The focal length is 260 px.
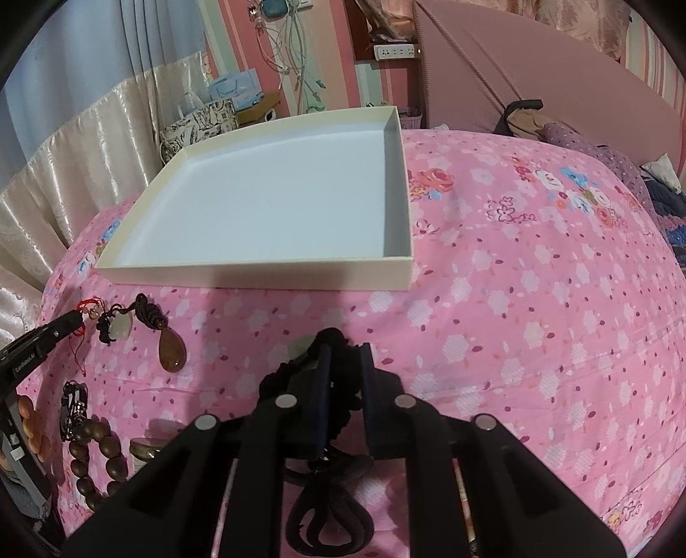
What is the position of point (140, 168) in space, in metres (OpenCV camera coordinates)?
(-0.498, -0.278, 0.461)

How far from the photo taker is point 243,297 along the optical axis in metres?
0.186

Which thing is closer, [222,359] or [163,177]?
[222,359]

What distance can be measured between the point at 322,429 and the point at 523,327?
0.135 meters

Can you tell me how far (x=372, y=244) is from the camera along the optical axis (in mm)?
193

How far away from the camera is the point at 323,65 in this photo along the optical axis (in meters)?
0.739

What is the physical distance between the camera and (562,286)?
13.9cm

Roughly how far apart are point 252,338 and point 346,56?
3.369ft

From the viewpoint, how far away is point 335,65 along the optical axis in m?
0.740

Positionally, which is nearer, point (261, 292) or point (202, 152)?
point (261, 292)

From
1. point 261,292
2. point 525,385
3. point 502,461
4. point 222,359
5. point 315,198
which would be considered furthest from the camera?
point 315,198

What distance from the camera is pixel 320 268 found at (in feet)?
0.505

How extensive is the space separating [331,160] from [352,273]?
0.562 ft

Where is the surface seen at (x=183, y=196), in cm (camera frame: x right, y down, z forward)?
(-21.3, -11.4, 29.3)

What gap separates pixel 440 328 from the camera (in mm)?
148

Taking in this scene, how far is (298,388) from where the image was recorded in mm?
85

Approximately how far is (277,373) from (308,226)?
0.411 ft
